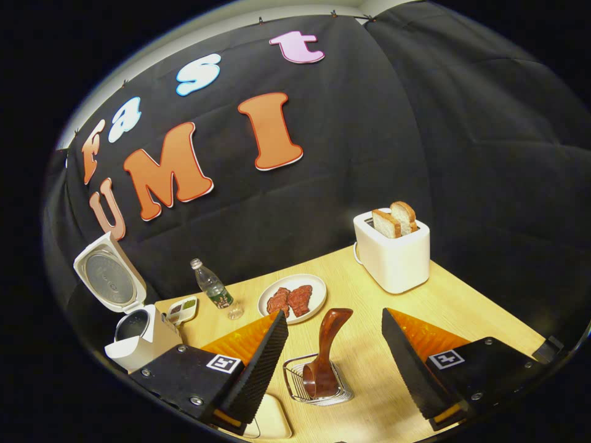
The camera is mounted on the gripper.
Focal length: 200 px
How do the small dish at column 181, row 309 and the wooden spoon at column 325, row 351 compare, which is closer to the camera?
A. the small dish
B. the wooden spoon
B
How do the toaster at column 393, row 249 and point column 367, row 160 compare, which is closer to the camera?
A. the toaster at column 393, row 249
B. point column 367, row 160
A
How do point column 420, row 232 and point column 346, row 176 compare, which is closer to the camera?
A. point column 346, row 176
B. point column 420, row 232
B
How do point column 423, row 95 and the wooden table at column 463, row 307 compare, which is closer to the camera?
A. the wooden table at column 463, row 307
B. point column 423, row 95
A
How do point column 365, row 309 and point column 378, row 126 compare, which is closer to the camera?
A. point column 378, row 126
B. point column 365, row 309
B
